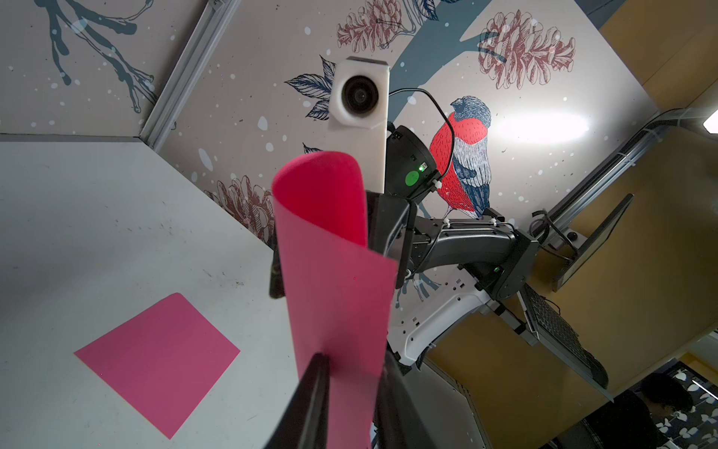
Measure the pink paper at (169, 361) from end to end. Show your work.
Real size ≈ 14.5 cm
Edges: (125, 322), (205, 394)
Size in pixels = √((205 − 125)² + (394 − 322)²) = 108 px
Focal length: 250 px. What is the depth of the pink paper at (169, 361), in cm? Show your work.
Distance from the camera = focal length × real size / size in pixels = 250 × 14.5 / 108 = 33.6 cm
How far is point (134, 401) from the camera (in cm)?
29.4
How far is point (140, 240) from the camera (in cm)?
45.5
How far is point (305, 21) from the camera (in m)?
0.64
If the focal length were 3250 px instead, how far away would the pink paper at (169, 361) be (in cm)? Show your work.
Distance from the camera = focal length × real size / size in pixels = 3250 × 14.5 / 108 = 436.3 cm
